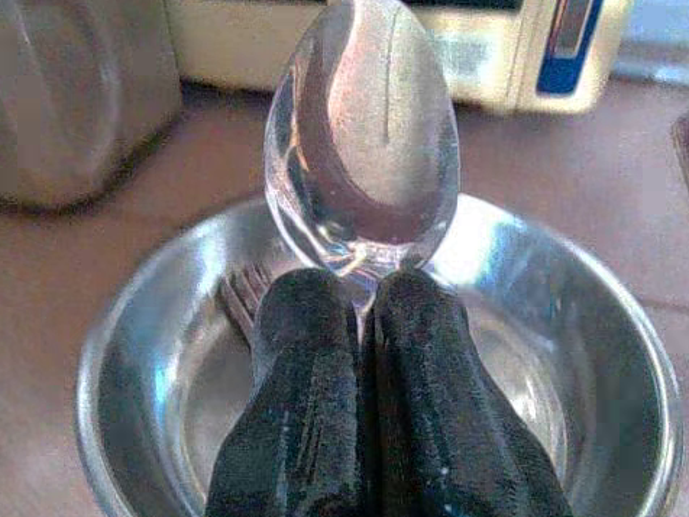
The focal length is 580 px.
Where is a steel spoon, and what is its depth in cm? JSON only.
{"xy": [364, 126], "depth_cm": 12.5}
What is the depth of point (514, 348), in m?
0.193
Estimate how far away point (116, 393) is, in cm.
17.9
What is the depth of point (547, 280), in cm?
19.6
